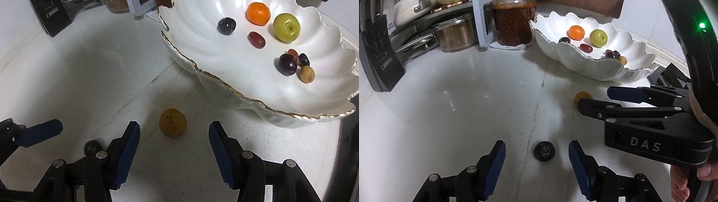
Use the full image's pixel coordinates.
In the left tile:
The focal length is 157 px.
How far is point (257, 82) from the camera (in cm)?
16.7
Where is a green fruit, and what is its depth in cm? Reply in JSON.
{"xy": [286, 27], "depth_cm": 18.2}
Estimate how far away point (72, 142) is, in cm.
15.0
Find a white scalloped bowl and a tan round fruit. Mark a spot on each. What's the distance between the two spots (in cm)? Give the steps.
White scalloped bowl: at (222, 69), depth ≈ 18.3 cm
Tan round fruit: at (172, 123), depth ≈ 13.4 cm
Offset in the image plane ≈ 7.8 cm
Depth offset = 18.3 - 13.4 = 4.9 cm
Distance = sqrt(offset in the image plane^2 + depth offset^2) = sqrt(7.8^2 + 4.9^2) = 9.2 cm
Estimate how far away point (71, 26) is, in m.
0.381
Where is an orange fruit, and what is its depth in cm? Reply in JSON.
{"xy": [258, 13], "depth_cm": 22.5}
